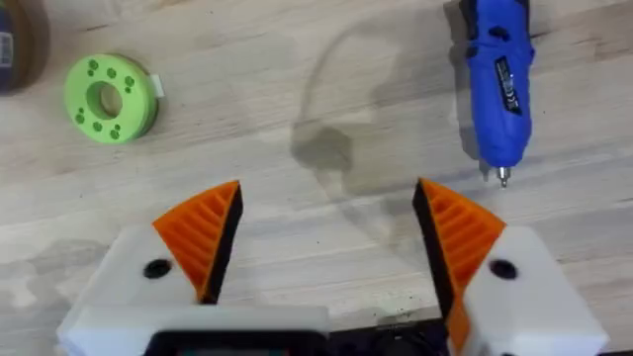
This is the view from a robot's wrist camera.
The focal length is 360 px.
Prompt: Would you say the screwdriver at <497, 83> or the green disc at <110, 98> is farther from the camera?
Response: Between the screwdriver at <497, 83> and the green disc at <110, 98>, the greater distance from the camera belongs to the green disc.

Prompt: How far is the screwdriver at <497, 83> located from the spot at <84, 36>? No need to be exact.
Response: The Euclidean distance from the screwdriver at <497, 83> to the spot at <84, 36> measures 16 inches.

Prompt: Estimate the camera's range to the spot at <506, 114>. No need to be exact.
Response: The spot at <506, 114> sits 12 inches from the camera.

Prompt: Need depth of the spot at <300, 266> from the camera. No need to be exact.
Response: The spot at <300, 266> lies at roughly 16 inches from the camera.

Prompt: Please report the distance between the lens and the spot at <309, 149>. No need to be exact.
Response: Seen from the camera, the spot at <309, 149> lies at a depth of 15 inches.

